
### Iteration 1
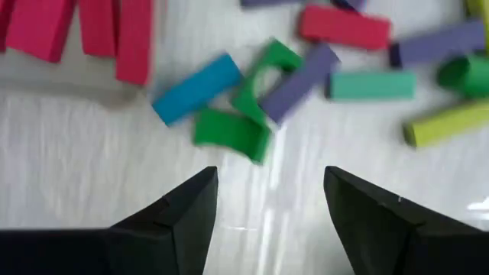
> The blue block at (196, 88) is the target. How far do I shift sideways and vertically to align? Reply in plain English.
Move 5.0 centimeters to the left and 2.2 centimeters up.

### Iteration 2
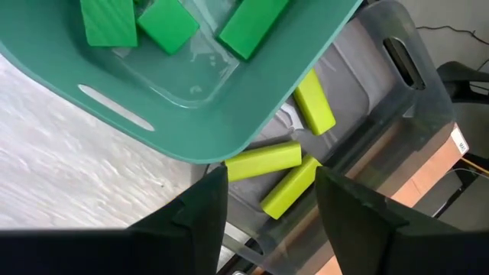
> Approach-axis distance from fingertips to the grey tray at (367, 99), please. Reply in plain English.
It's 17.6 centimeters.
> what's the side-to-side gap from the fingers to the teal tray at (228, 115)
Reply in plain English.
It's 2.3 centimeters to the left.
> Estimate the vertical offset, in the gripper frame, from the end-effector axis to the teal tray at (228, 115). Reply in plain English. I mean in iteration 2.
Shift 0.4 centimeters up to line up.
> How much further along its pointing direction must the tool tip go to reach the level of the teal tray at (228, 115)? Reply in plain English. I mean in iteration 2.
It's 9.1 centimeters.

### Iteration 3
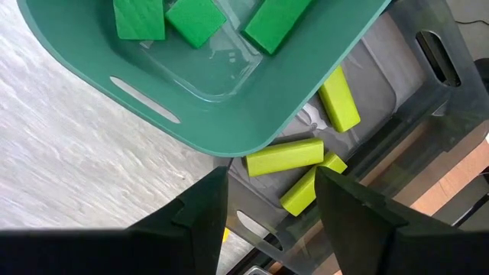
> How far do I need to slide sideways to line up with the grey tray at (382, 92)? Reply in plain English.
For the grey tray at (382, 92): 13.2 centimeters to the right.

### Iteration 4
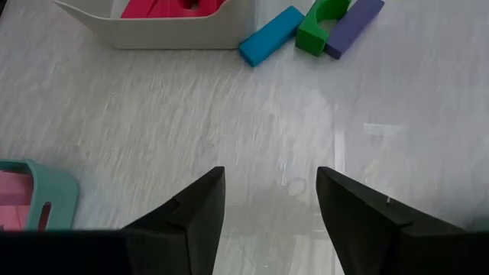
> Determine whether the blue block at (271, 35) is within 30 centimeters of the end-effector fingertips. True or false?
true

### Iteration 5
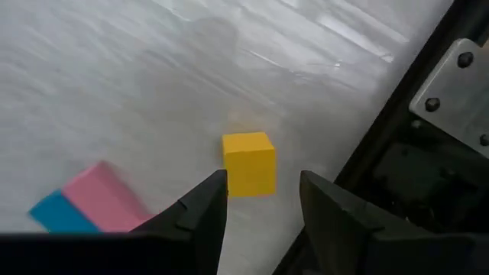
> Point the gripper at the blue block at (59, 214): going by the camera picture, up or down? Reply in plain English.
Move the hand down.
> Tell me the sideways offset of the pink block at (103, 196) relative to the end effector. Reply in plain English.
Best guess: 10.1 centimeters to the left.
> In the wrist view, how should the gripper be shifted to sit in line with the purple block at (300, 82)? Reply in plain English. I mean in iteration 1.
The move is 3.6 centimeters to the right and 2.5 centimeters up.

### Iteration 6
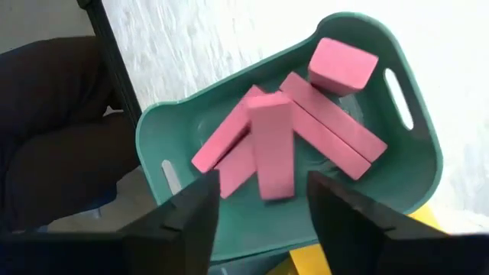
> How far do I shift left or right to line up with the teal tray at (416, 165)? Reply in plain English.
Around 7.5 centimeters to the right.
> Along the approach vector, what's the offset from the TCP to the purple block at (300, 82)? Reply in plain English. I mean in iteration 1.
Approximately 11.7 centimeters.
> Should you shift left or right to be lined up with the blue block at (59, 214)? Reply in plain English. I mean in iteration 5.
The blue block at (59, 214)? left.
